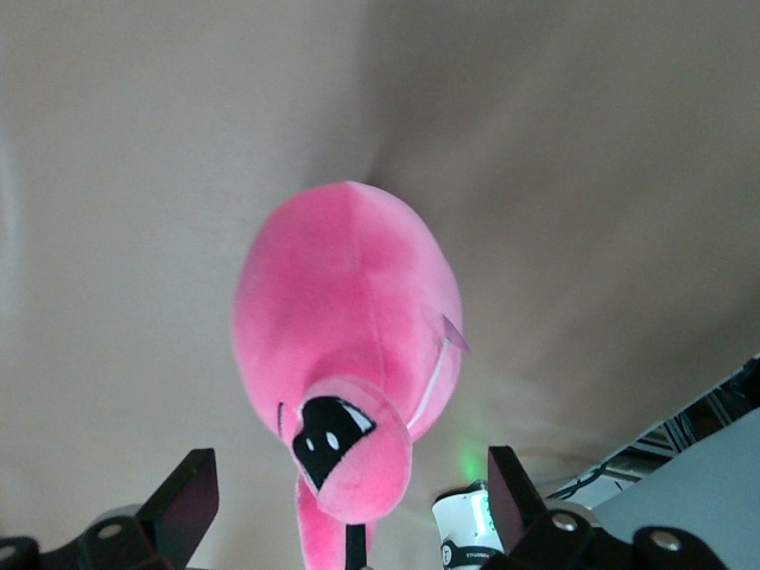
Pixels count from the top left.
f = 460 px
Operator question: how far should I jog the arm left/right and up/down to center on the pink toy? left: 0.6 cm and up: 4.0 cm
Can you tell how far the pink toy is from the camera? 22.9 cm
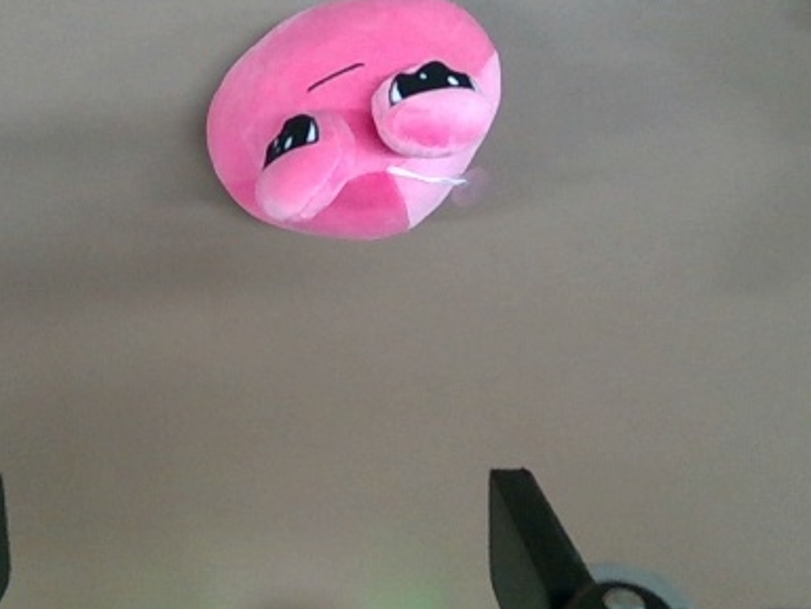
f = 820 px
Operator question: how far should I jog the arm left/right and up/down to center on the pink toy at (351, 119)? right: 3.9 cm and up: 6.3 cm
Can you tell how far the pink toy at (351, 119) is from the camera? 43.7 cm
